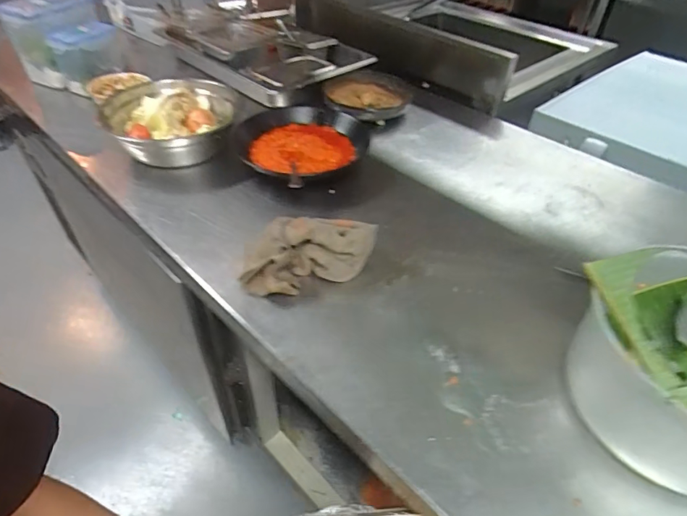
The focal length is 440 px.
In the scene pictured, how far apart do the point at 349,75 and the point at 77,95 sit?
63.7cm

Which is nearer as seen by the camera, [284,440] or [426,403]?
[426,403]

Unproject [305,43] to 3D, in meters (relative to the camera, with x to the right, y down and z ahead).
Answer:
(-0.097, -0.551, 1.139)

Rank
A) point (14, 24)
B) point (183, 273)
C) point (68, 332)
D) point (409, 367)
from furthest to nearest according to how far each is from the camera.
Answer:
point (68, 332) > point (14, 24) > point (183, 273) > point (409, 367)

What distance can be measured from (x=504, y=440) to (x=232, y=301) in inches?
14.27

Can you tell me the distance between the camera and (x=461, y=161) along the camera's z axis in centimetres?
86.8

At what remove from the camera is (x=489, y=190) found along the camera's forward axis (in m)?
0.784

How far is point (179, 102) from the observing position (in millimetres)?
862

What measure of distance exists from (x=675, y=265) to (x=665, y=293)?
3.8cm

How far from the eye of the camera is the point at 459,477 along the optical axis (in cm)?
43.1

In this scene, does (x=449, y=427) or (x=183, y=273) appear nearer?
(x=449, y=427)

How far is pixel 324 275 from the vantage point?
1.999 feet

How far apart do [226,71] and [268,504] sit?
111.9 centimetres

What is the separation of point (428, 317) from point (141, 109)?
2.249 ft

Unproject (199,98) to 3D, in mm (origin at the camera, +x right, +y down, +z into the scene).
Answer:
(-298, -331, 918)

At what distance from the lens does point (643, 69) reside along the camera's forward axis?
1316 mm

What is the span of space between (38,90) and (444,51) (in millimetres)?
987

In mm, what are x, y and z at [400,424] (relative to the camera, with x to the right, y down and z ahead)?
(60, 175, 467)

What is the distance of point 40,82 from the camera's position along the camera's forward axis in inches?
42.18

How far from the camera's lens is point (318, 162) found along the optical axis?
76.9cm

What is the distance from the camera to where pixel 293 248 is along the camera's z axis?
59.5 centimetres

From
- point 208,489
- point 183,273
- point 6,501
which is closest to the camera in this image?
point 6,501

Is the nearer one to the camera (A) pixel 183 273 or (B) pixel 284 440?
(A) pixel 183 273
